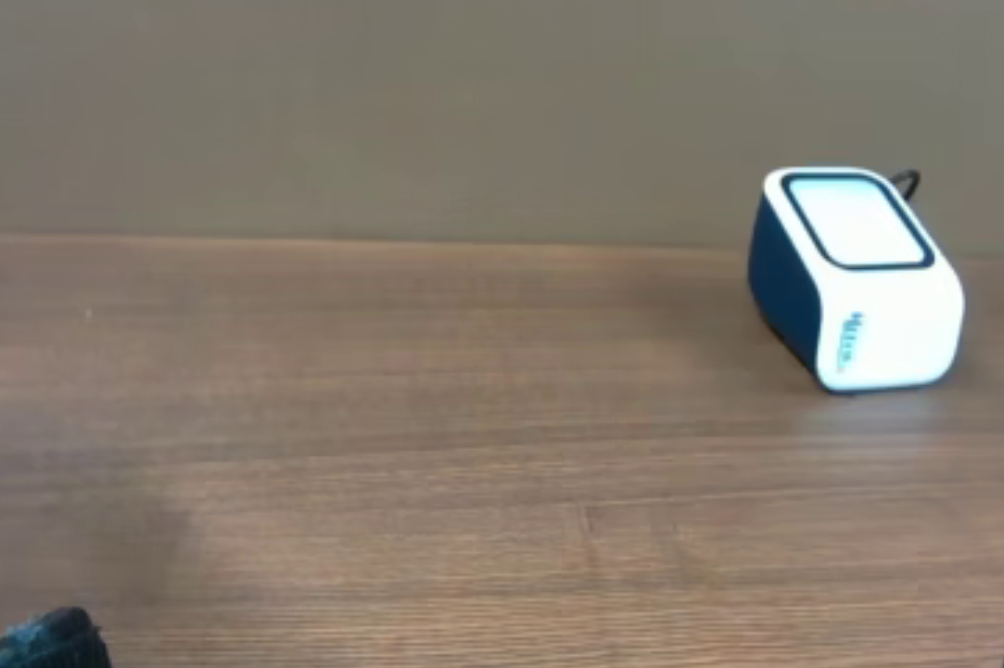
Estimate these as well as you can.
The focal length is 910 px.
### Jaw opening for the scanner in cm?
About 11.7 centimetres.

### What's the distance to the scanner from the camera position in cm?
Maybe 47.6 centimetres.

